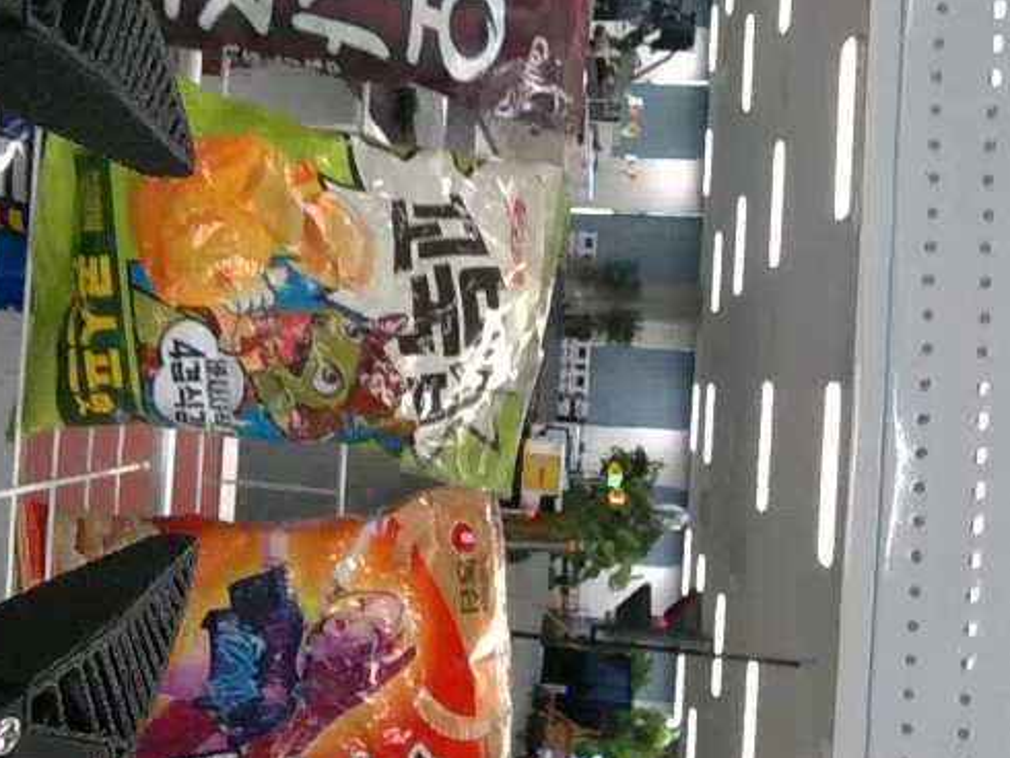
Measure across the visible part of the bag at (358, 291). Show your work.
True span ≈ 22.6 cm
Opposite edges: (33, 250), (544, 315)
Span in the image = √((544 - 33)² + (315 - 250)²) = 515 px
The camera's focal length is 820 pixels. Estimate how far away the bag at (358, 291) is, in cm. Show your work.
Depth = focal length · true span / span in the image = 820 · 22.6 / 515 = 36.0 cm
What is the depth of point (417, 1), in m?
0.362
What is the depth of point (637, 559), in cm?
732.6
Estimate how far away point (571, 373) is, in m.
7.756
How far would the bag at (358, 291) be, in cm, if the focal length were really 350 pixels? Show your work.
Depth = focal length · true span / span in the image = 350 · 22.6 / 515 = 15.4 cm
